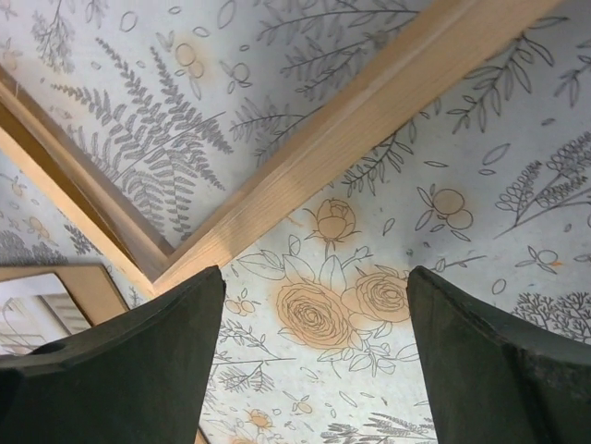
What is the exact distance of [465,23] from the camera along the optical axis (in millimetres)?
92

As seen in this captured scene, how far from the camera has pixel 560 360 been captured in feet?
0.190

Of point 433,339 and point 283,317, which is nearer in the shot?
point 433,339

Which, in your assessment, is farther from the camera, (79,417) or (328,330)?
(328,330)

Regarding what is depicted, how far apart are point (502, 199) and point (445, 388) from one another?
0.061 metres

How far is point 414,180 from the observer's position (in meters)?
0.134

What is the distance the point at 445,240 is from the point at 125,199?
159mm

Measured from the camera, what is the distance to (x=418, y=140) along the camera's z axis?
12.7 cm

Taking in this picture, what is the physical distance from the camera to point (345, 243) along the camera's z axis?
0.526ft

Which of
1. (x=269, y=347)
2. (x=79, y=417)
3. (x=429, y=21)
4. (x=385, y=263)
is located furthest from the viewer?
(x=269, y=347)

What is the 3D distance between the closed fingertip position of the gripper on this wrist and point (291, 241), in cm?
2.8

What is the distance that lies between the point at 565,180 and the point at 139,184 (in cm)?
17.8

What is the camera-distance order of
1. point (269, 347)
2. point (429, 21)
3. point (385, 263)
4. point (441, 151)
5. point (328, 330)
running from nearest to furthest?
point (429, 21) → point (441, 151) → point (385, 263) → point (328, 330) → point (269, 347)

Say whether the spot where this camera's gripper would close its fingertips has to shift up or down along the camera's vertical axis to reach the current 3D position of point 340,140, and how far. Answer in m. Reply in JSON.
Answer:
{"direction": "up", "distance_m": 0.044}

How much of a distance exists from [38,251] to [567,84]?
0.313m

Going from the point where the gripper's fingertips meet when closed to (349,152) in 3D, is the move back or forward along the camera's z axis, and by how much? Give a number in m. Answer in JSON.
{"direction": "back", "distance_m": 0.028}

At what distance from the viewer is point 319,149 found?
123 mm

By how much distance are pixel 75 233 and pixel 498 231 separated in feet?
0.768

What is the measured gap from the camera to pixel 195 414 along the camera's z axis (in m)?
0.117

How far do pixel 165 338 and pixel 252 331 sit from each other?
12.8 cm

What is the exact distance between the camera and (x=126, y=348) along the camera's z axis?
3.07 inches

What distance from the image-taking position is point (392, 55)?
10.9 cm

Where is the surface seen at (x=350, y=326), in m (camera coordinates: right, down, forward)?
(0.026, 0.048, 0.183)

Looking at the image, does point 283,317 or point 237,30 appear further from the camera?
point 283,317

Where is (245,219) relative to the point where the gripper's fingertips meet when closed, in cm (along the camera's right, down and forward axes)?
(-2.6, -2.1, 0.3)

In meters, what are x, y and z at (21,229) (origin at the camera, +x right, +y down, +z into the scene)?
(-0.185, 0.005, 0.278)

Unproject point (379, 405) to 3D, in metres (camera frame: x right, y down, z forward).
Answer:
(0.044, 0.094, 0.201)
